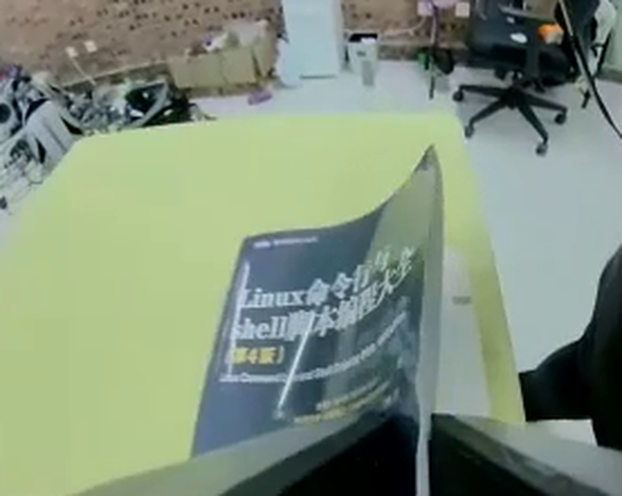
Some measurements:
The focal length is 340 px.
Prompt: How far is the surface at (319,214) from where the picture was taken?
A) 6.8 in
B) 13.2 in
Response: B) 13.2 in

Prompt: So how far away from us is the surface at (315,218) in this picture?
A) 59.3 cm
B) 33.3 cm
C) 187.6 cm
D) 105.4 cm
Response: B) 33.3 cm

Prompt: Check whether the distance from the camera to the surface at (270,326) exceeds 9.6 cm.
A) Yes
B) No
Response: A) Yes

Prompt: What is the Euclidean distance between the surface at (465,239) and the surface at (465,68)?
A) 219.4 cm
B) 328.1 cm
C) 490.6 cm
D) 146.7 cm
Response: A) 219.4 cm

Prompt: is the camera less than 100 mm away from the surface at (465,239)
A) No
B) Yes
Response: A) No

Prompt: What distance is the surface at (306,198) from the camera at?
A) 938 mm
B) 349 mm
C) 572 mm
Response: B) 349 mm

